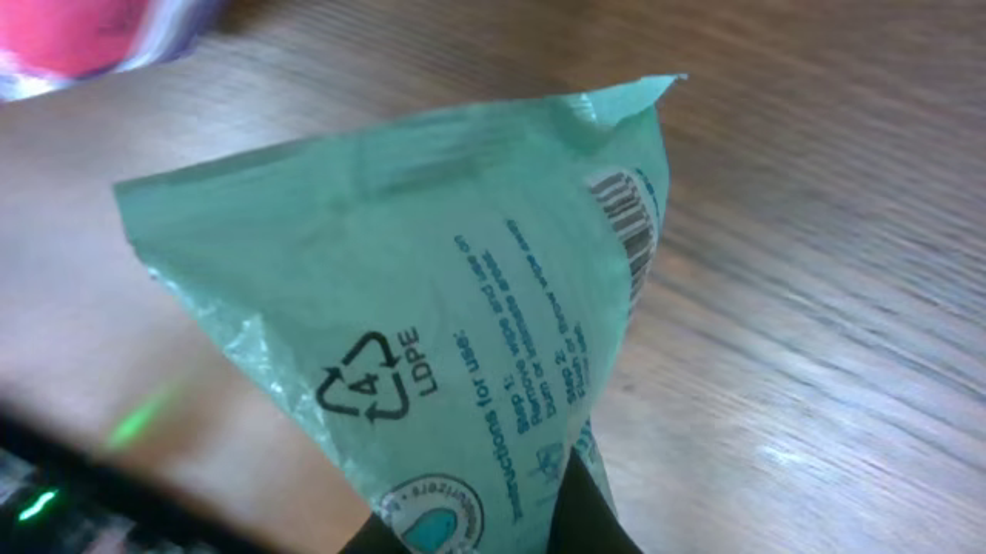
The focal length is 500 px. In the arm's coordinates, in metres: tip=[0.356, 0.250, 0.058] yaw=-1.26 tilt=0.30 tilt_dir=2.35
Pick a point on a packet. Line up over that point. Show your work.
Packet: pixel (402, 262)
Going straight down, the gripper lands at: (548, 278)
Gap right in the image ≈ -0.006 m
Gap up in the image ≈ 0.050 m
Image right, in the arm's axes = (cos(yaw), sin(yaw)) = (cos(-1.26), sin(-1.26)) = (0.306, -0.952)
Image up, in the arm's axes = (-sin(yaw), cos(yaw)) = (0.952, 0.306)
Move = gap right × image right + gap up × image up = -0.006 × (0.306, -0.952) + 0.050 × (0.952, 0.306) = (0.046, 0.021) m
Goal = tip + move = (0.356, 0.250) + (0.046, 0.021) = (0.402, 0.271) m
Distance to move = √(0.046² + 0.021²) = 0.051 m
Lined up before the move (within 0.02 m)? 0.051 ≥ 0.02, so no
